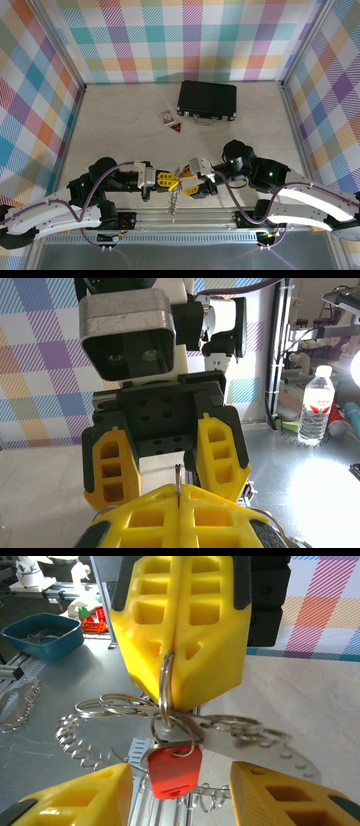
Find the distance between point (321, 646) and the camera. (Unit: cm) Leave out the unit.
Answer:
69
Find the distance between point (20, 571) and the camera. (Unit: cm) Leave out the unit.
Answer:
97
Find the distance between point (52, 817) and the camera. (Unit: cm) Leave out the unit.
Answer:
6
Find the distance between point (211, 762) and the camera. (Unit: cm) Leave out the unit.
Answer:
43
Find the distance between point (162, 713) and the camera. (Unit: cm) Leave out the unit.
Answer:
7
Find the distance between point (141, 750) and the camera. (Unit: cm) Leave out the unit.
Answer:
45
